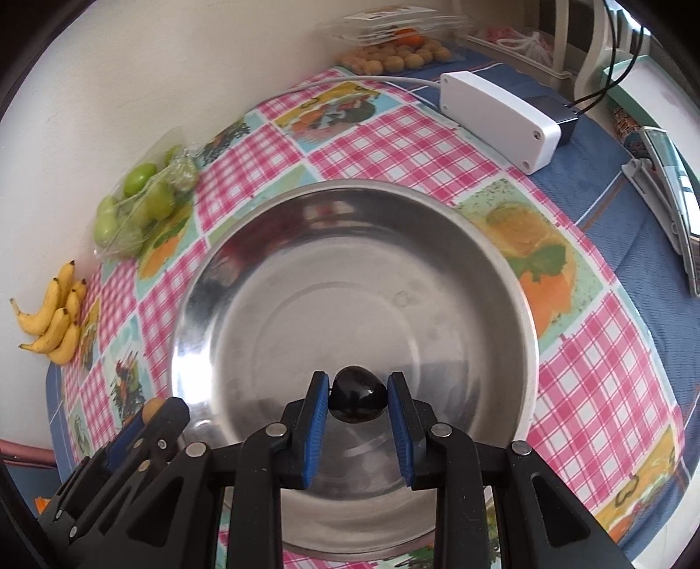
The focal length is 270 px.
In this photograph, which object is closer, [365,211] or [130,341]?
[365,211]

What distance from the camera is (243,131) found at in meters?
0.28

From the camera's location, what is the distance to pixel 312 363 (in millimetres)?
170

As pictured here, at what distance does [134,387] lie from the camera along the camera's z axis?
0.21 meters

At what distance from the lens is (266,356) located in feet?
0.59

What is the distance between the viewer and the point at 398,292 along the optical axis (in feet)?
0.55

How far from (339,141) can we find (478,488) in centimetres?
26.7

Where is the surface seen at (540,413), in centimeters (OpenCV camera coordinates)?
(11.1, 6.3, 12.4)

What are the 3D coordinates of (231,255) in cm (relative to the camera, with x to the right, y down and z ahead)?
(-9.1, -3.9, 18.2)

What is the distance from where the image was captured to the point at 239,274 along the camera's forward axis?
0.626 feet

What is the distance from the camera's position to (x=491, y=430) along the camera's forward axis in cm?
11.6

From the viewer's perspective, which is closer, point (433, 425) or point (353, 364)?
point (433, 425)

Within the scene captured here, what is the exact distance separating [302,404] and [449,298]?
0.11 metres

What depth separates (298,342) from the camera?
17.7cm

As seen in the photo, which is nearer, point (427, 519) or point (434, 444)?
point (434, 444)

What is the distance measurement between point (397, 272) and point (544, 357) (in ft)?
0.36

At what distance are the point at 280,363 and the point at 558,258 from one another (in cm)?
20.7
